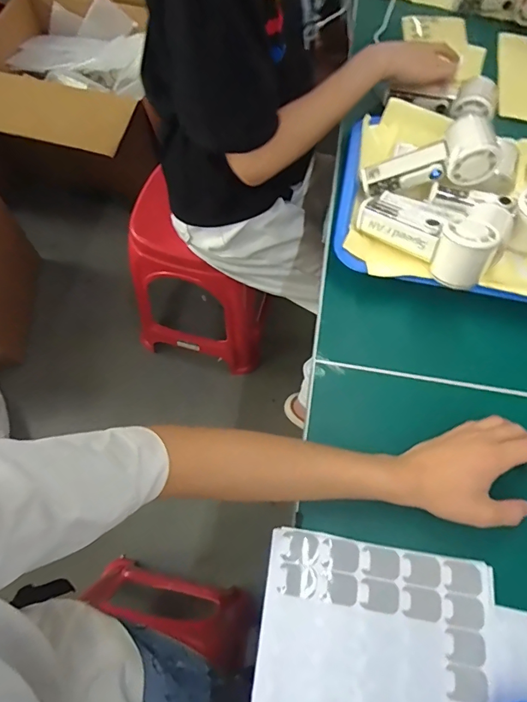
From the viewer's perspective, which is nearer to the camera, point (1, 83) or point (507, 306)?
point (507, 306)

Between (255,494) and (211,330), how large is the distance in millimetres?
999

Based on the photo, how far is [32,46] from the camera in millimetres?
1376

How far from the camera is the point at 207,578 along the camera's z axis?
3.328 feet

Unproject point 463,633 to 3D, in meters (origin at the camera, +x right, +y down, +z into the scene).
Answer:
(0.173, 0.244, 0.371)

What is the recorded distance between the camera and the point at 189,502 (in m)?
1.117

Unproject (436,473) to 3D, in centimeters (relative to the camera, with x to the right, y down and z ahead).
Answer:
(15.3, 10.9, 38.0)

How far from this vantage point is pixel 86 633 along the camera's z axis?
1.595 feet

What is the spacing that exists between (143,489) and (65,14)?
1.682 metres

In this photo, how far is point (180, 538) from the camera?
42.25 inches

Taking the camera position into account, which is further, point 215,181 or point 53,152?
point 53,152

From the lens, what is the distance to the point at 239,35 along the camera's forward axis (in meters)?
0.494

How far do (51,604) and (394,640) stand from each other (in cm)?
39.4

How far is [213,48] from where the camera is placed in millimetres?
511

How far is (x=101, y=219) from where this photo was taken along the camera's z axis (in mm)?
1449

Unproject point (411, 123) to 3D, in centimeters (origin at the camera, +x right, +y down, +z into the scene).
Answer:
(20.5, -31.4, 59.5)

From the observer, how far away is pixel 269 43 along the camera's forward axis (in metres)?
0.510

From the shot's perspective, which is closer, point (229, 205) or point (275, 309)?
point (229, 205)

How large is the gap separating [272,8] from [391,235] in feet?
0.973

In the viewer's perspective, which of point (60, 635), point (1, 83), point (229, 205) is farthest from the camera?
point (1, 83)

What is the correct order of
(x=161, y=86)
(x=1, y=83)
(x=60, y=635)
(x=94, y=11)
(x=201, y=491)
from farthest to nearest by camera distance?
(x=94, y=11)
(x=1, y=83)
(x=161, y=86)
(x=60, y=635)
(x=201, y=491)

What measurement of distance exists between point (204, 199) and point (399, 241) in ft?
1.165

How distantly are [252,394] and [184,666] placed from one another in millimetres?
754
